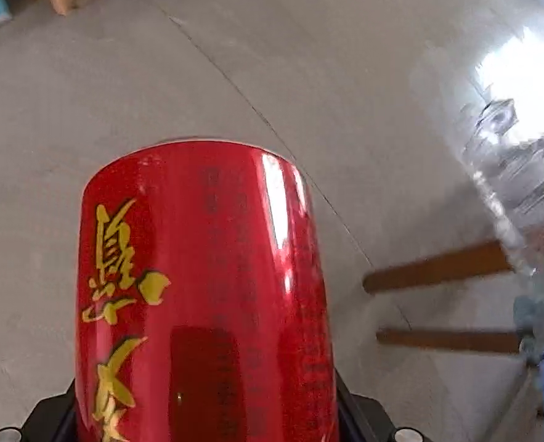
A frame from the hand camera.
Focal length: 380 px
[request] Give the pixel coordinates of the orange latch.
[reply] not found
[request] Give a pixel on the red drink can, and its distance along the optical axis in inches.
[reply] x=201, y=345, 2.8 inches
